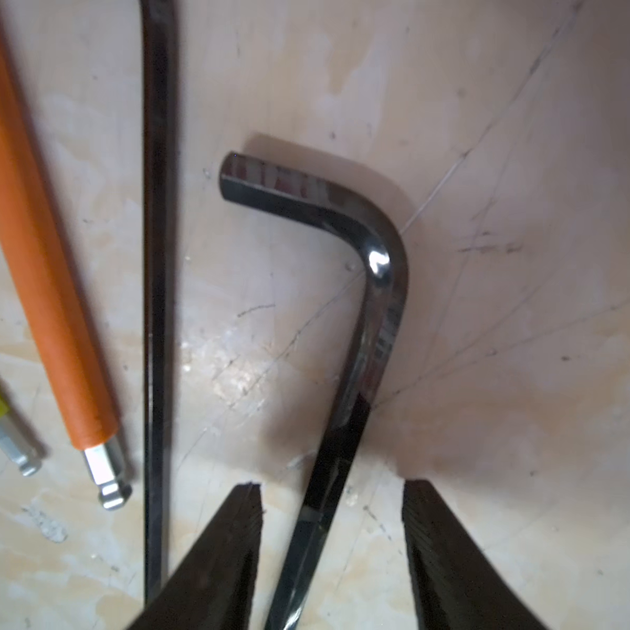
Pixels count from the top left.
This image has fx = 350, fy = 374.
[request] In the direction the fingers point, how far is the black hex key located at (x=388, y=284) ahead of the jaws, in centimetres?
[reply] approx. 1.5 cm
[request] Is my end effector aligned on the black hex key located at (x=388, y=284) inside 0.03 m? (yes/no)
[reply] no
